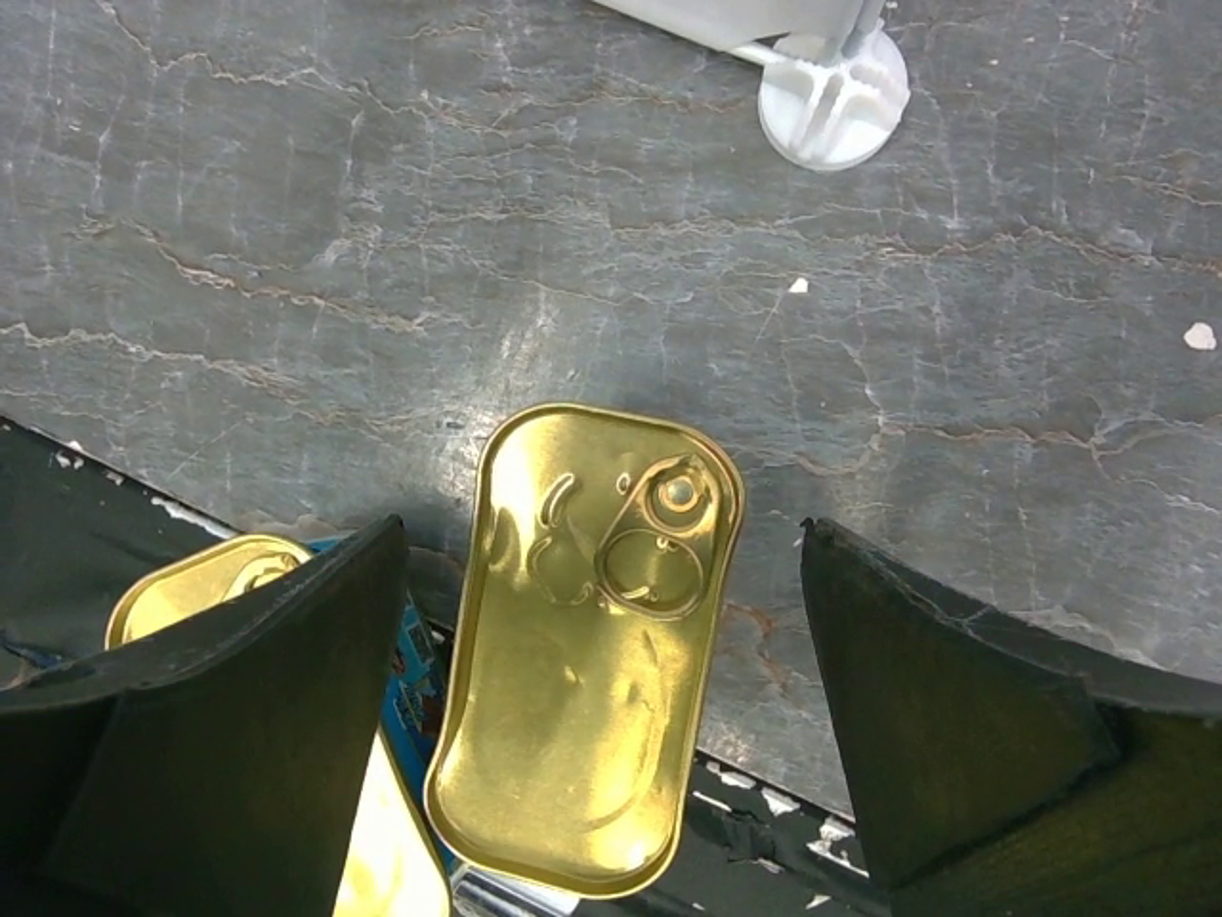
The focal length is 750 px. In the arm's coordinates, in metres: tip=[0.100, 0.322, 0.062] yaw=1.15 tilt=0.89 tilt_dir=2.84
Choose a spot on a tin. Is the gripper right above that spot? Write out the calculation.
Tin: pixel (608, 514)
Going straight down, the gripper lands at: (604, 542)
Offset right in the image ≈ 0.001 m
Offset up in the image ≈ 0.005 m
Image right, in the arm's axes = (cos(yaw), sin(yaw)) = (cos(1.15), sin(1.15)) = (0.408, 0.913)
Image up, in the arm's axes = (-sin(yaw), cos(yaw)) = (-0.913, 0.408)
Move = offset right * image right + offset up * image up = 0.001 * (0.408, 0.913) + 0.005 * (-0.913, 0.408) = (-0.004, 0.003) m
New position = tip + move = (0.100, 0.322) + (-0.004, 0.003) = (0.096, 0.325) m
Distance to move = sqrt((-0.004)^2 + 0.003^2) = 0.005 m
Lined up (within 0.02 m)? 0.005 < 0.02, so yes
